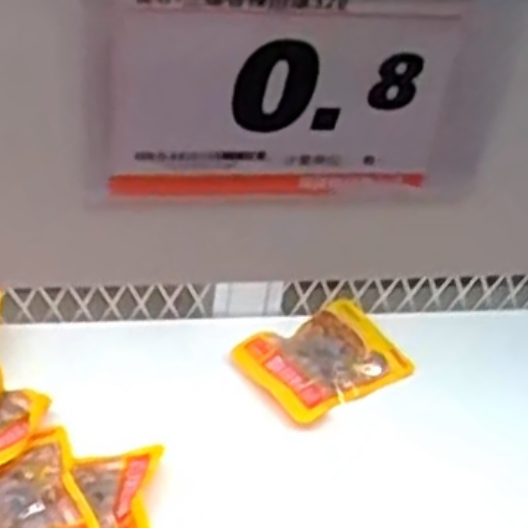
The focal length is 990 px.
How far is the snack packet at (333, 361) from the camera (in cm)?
75.0
